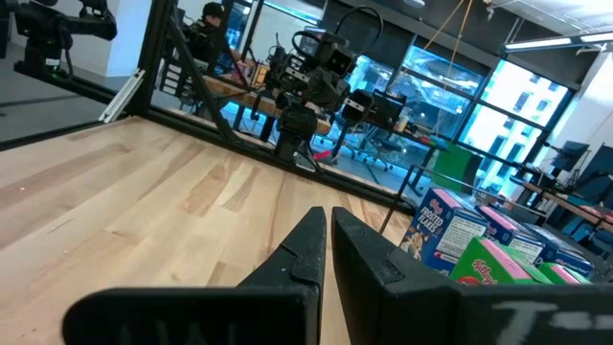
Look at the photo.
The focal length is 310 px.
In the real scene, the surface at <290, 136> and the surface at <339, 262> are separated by 65.0 centimetres, point to point.
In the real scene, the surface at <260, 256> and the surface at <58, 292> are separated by 19.6 centimetres, point to point.
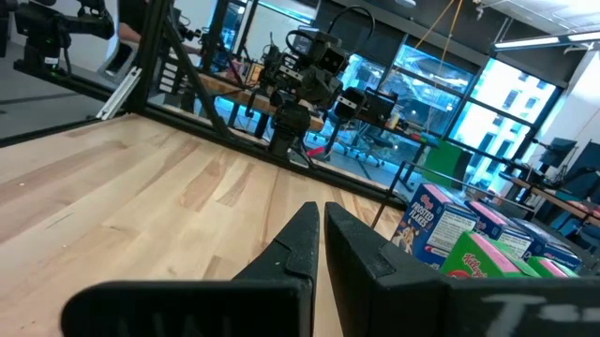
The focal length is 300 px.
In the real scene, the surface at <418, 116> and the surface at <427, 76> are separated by 55.5 centimetres, point to point.
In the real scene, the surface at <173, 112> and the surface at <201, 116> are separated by 7.4 centimetres, point to point.
